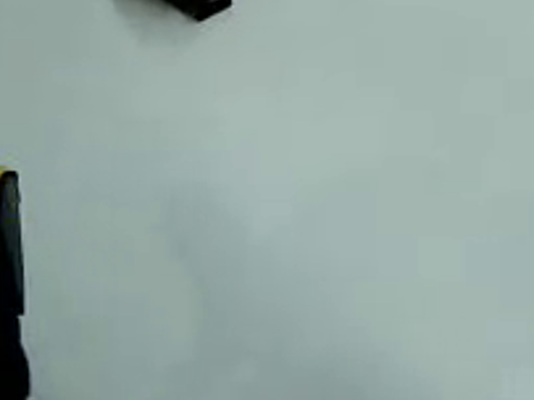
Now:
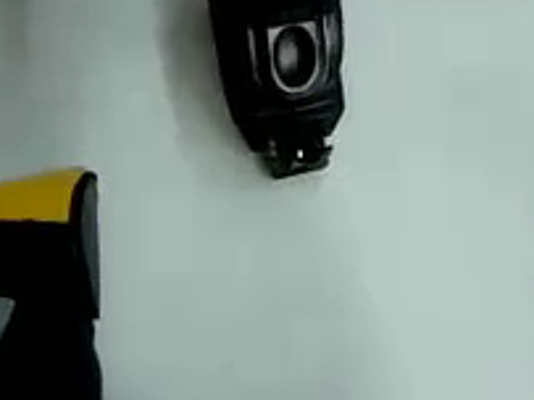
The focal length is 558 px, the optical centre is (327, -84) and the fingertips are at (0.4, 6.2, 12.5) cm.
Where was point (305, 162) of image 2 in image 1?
[216, 5]
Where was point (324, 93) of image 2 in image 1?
out of view
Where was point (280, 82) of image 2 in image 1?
out of view
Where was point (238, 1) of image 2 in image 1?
out of view
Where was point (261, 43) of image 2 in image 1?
out of view
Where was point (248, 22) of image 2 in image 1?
out of view
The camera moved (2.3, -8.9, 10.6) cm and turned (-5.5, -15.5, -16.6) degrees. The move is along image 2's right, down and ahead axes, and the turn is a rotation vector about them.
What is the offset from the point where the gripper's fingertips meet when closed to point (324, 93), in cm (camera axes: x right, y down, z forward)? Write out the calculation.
Match in image 1: out of view, so can't triangulate
Estimated depth ≈ 20.0 cm
Right of the camera ≈ -0.1 cm
Down from the camera ≈ 6.6 cm
Offset = (right, down, depth) − fingertips = (-0.1, 6.6, 20.0) − (0.4, 6.2, 12.5) = (-0.5, 0.4, 7.5) cm
If I closed now, would that point be between the fingertips? no
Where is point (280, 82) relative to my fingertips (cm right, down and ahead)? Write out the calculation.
Match in image 1: out of view, so can't triangulate
Estimated depth ≈ 19.0 cm
Right of the camera ≈ -1.7 cm
Down from the camera ≈ 5.9 cm
Offset = (right, down, depth) − fingertips = (-1.7, 5.9, 19.0) − (0.4, 6.2, 12.5) = (-2.1, -0.3, 6.5) cm
If I closed now, would that point be between the fingertips? no
